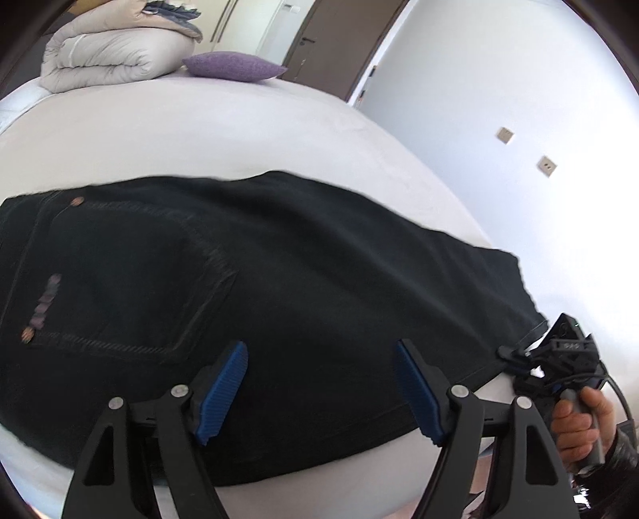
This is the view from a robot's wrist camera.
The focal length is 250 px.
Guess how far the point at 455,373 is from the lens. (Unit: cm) 17.5
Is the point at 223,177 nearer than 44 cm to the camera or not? Yes
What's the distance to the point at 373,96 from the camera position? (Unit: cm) 205.7
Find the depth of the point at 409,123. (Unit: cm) 161.8
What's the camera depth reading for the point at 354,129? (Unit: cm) 62.8
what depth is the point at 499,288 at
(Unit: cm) 28.4
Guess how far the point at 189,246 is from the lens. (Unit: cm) 14.8
